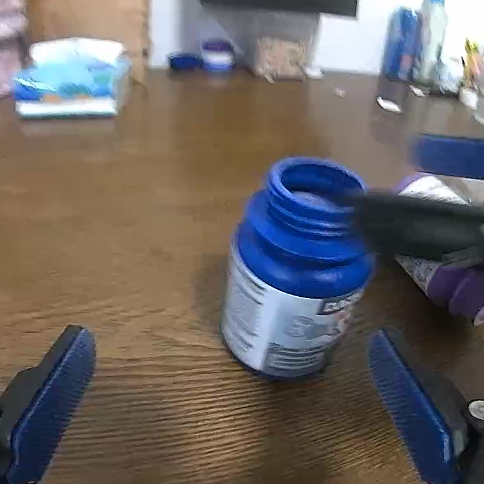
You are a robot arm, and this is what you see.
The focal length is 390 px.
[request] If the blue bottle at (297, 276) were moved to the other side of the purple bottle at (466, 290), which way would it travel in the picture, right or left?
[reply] Right.
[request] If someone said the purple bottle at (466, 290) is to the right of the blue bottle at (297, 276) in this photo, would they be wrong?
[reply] No.
